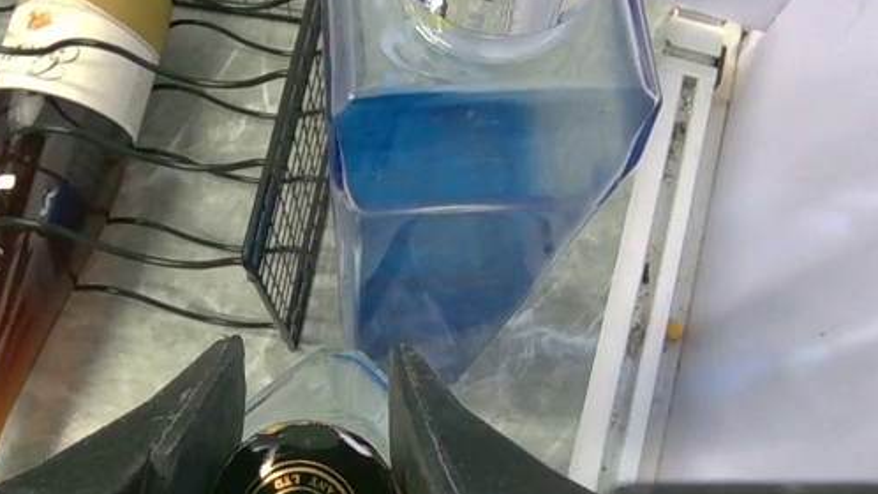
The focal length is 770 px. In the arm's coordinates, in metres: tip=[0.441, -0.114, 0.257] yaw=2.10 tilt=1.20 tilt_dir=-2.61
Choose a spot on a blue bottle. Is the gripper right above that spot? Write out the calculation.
Blue bottle: at (492, 96)
Where the gripper would land: (340, 464)
Gap right in the image ≈ 0.032 m
Gap up in the image ≈ 0.039 m
Image right, in the arm's axes = (cos(yaw), sin(yaw)) = (cos(2.10), sin(2.10)) = (-0.505, 0.863)
Image up, in the arm's axes = (-sin(yaw), cos(yaw)) = (-0.863, -0.505)
Move = gap right * image right + gap up * image up = 0.032 * (-0.505, 0.863) + 0.039 * (-0.863, -0.505) = (-0.050, 0.008) m
New position = tip + move = (0.441, -0.114) + (-0.050, 0.008) = (0.391, -0.106) m
Length of the move = sqrt((-0.050)^2 + 0.008^2) = 0.051 m
Lined up (within 0.02 m)? 0.051 >= 0.02, so no
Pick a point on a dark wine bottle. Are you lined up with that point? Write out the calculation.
Dark wine bottle: at (41, 175)
Where the gripper would land: (340, 464)
Gap right in the image ≈ -0.139 m
Gap up in the image ≈ 0.125 m
Image right, in the arm's axes = (cos(yaw), sin(yaw)) = (cos(2.10), sin(2.10)) = (-0.505, 0.863)
Image up, in the arm's axes = (-sin(yaw), cos(yaw)) = (-0.863, -0.505)
Move = gap right * image right + gap up * image up = -0.139 * (-0.505, 0.863) + 0.125 * (-0.863, -0.505) = (-0.038, -0.183) m
New position = tip + move = (0.441, -0.114) + (-0.038, -0.183) = (0.403, -0.297) m
Length of the move = sqrt((-0.038)^2 + (-0.183)^2) = 0.187 m
Lined up (within 0.02 m)? 0.187 >= 0.02, so no
